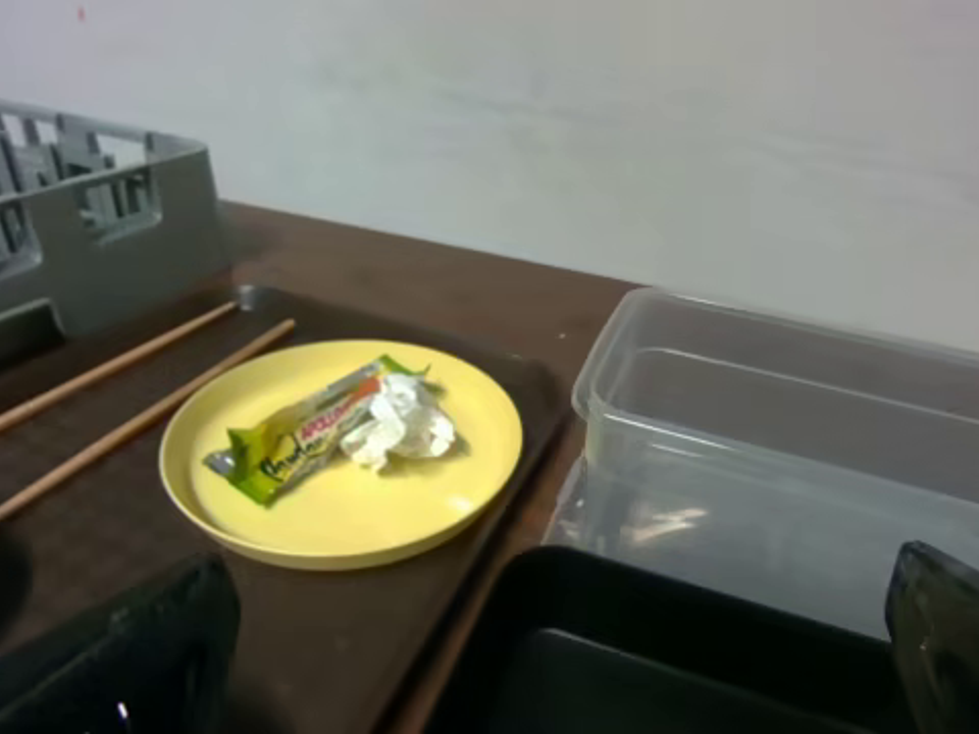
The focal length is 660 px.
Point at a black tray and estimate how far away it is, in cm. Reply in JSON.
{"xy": [610, 649], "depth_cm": 28.0}
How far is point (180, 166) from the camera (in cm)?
50.3
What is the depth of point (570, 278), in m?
0.62
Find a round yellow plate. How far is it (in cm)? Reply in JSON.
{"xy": [362, 518], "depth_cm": 32.9}
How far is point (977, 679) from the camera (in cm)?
7.7
